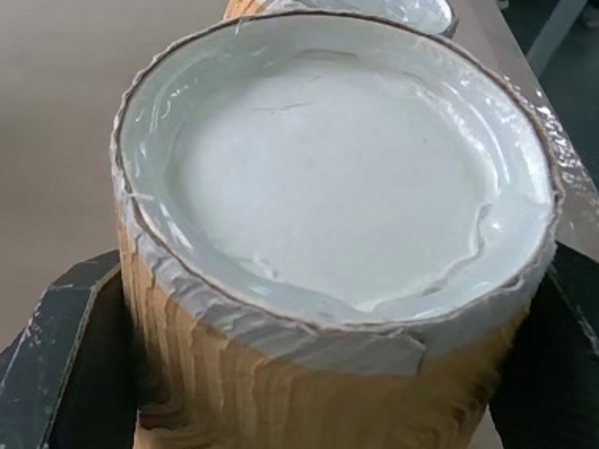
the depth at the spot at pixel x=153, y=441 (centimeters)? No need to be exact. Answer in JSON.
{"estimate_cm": 8}
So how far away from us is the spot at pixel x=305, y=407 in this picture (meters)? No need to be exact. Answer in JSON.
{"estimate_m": 0.06}
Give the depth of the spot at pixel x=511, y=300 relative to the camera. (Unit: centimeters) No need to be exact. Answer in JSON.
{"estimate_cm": 7}
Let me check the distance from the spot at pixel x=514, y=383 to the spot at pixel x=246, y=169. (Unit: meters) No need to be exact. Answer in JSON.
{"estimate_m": 0.05}
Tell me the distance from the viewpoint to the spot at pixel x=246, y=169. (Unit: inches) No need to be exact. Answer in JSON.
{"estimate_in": 3}
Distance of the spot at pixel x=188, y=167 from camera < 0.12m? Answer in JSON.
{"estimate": true}
